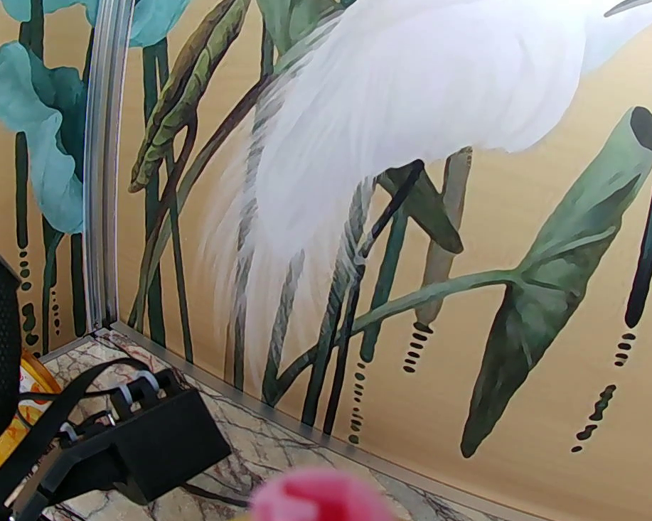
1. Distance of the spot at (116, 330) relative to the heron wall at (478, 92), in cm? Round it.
53 cm
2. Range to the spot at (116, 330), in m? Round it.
0.60 m
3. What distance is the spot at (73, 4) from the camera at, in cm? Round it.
45 cm
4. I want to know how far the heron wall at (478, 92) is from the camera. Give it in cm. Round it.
35 cm
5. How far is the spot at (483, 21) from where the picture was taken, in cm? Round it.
33 cm
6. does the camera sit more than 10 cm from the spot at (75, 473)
yes
